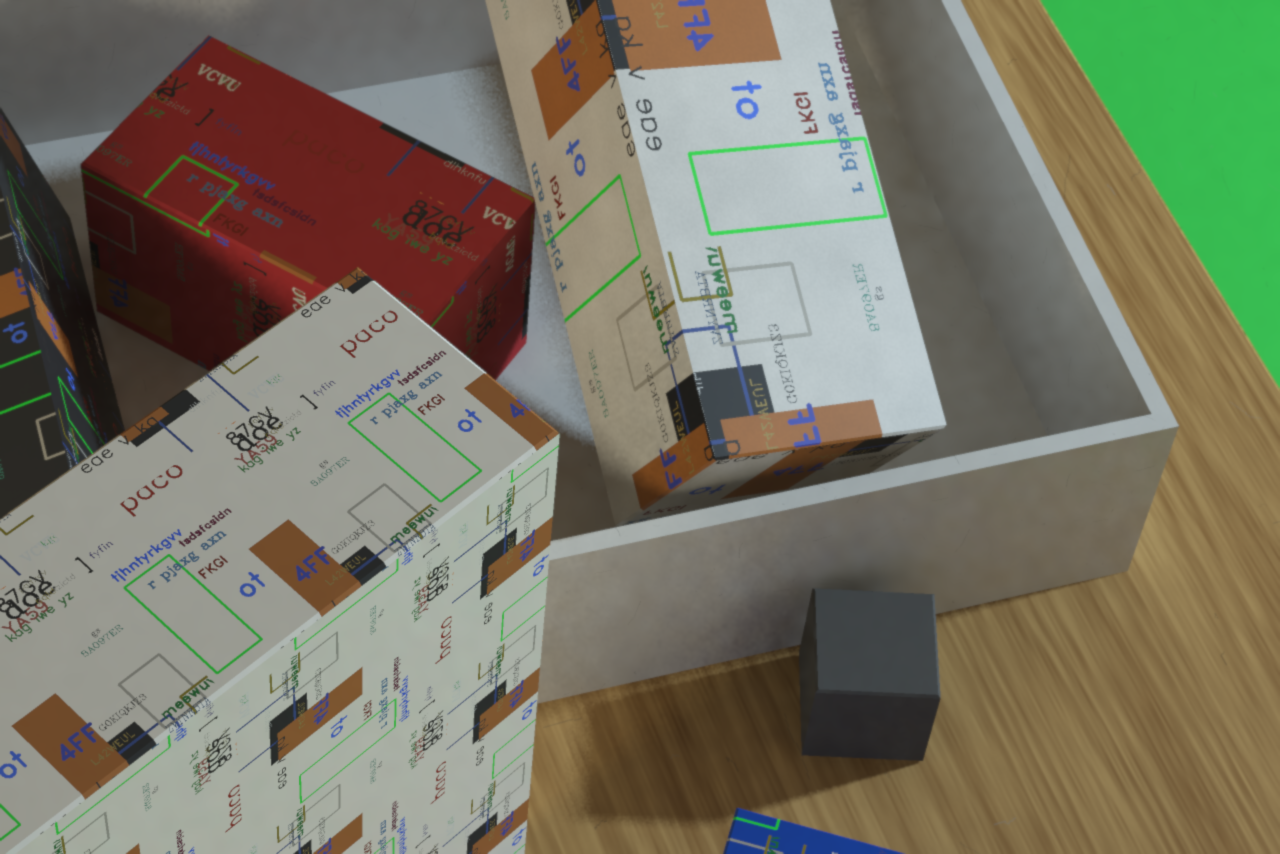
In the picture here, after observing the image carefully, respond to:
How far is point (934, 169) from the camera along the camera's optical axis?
1023mm

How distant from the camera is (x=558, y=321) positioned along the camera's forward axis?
984mm

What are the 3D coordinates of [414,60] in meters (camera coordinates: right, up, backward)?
(-0.078, 0.126, -1.039)

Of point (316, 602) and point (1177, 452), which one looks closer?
point (316, 602)

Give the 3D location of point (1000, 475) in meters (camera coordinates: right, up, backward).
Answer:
(0.105, -0.014, -0.876)

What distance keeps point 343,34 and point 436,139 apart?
0.047 metres

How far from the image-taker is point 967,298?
100.3 centimetres

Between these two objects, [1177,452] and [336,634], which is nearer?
[336,634]

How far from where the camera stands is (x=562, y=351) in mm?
977

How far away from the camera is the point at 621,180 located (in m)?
0.868

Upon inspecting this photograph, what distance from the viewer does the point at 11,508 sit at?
32.27 inches

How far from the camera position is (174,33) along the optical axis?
994 millimetres

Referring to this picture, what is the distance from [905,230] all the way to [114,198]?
0.884ft

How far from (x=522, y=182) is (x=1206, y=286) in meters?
0.234

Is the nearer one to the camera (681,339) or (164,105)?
(681,339)

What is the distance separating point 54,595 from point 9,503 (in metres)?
0.275

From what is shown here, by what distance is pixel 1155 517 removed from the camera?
95.7 cm
